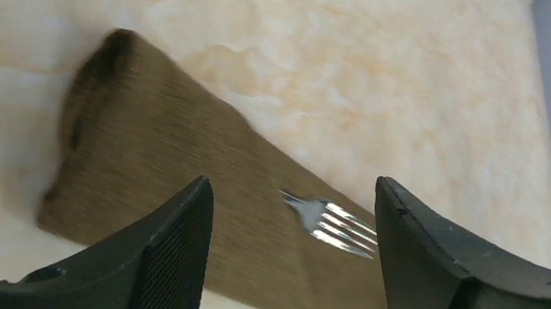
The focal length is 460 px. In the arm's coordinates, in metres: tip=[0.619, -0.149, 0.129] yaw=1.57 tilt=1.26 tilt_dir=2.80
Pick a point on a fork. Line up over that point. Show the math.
Fork: at (330, 225)
Where the gripper would land: (151, 204)
Offset right in the picture ≈ 0.106 m
Offset up in the picture ≈ -0.007 m
Picture right, in the arm's axes = (cos(yaw), sin(yaw)) = (cos(1.57), sin(1.57)) = (0.001, 1.000)
Picture up, in the arm's axes = (-sin(yaw), cos(yaw)) = (-1.000, 0.001)
Move = offset right · picture right + offset up · picture up = 0.106 · (0.001, 1.000) + (-0.007) · (-1.000, 0.001) = (0.007, 0.106) m
Target = tip + move = (0.619, -0.149) + (0.007, 0.106) = (0.626, -0.043) m
Length of the move = √(0.007² + 0.106²) = 0.106 m
Lined up to begin with (within 0.02 m)? 0.106 ≥ 0.02, so no
